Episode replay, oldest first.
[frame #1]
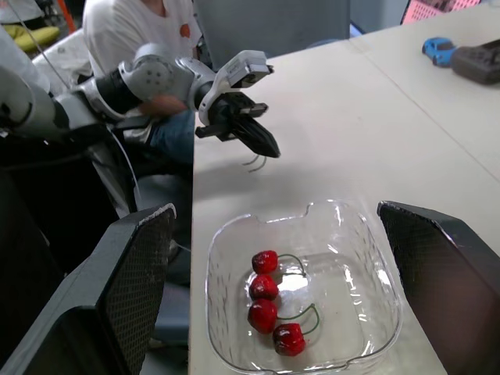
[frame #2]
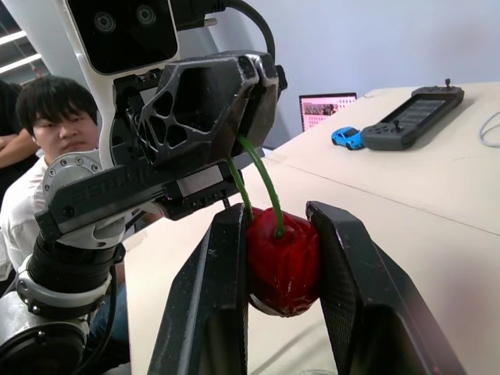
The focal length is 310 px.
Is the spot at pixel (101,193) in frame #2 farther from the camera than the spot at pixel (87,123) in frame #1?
no
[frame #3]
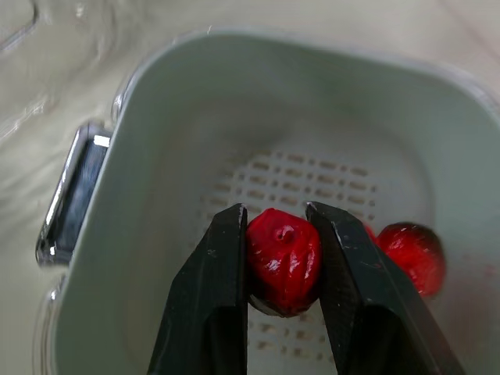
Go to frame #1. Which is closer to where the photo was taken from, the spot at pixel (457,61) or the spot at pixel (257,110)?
the spot at pixel (257,110)
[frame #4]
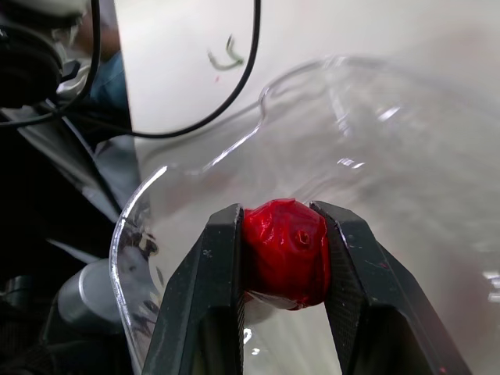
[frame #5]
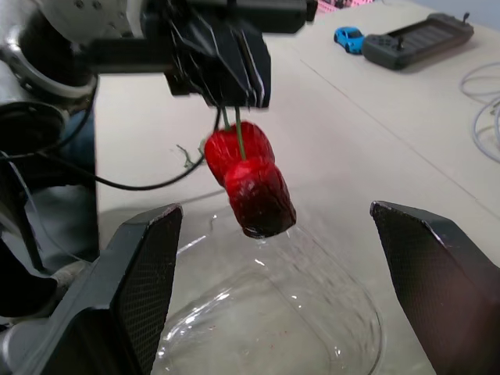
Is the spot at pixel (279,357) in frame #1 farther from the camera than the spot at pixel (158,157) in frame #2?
yes
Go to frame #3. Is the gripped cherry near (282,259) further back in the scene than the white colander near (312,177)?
no
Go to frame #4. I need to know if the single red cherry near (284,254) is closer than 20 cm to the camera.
yes
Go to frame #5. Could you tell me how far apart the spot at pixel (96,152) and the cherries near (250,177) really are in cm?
about 42.5 cm
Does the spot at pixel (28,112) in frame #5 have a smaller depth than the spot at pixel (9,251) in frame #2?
yes
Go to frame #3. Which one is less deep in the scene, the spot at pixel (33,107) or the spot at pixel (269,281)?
the spot at pixel (269,281)
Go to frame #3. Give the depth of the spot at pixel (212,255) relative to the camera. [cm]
about 6.5 cm
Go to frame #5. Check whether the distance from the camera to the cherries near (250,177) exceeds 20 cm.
no
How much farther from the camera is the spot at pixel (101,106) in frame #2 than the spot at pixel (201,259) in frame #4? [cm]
7.5 cm
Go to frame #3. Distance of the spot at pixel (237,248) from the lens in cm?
about 6.8 cm
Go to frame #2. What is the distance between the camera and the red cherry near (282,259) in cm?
about 7.4 cm
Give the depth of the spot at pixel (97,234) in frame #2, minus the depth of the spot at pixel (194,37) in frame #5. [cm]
11.6 cm
